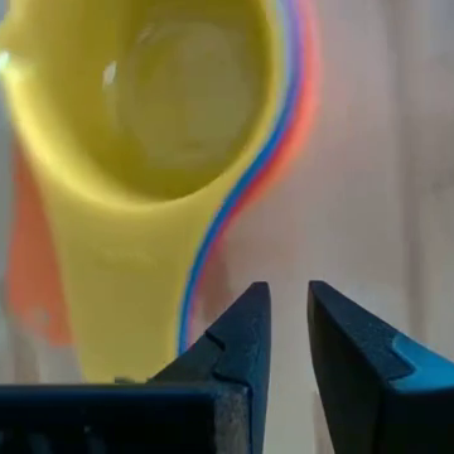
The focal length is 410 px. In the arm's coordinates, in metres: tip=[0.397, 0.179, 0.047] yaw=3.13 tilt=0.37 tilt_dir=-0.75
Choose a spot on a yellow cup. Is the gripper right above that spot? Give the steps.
Yellow cup: pixel (143, 80)
Where the gripper would land: (316, 262)
Error right in the image ≈ -0.067 m
Error up in the image ≈ 0.069 m
Image right, in the arm's axes = (cos(yaw), sin(yaw)) = (cos(3.13), sin(3.13)) = (-1.000, 0.012)
Image up, in the arm's axes = (-sin(yaw), cos(yaw)) = (-0.012, -1.000)
Move = error right * image right + error up * image up = -0.067 * (-1.000, 0.012) + 0.069 * (-0.012, -1.000) = (0.066, -0.070) m
Goal = tip + move = (0.397, 0.179) + (0.066, -0.070) = (0.463, 0.109) m
Distance to move = sqrt(0.066^2 + (-0.070)^2) = 0.096 m
Lined up (within 0.02 m)? 0.096 >= 0.02, so no
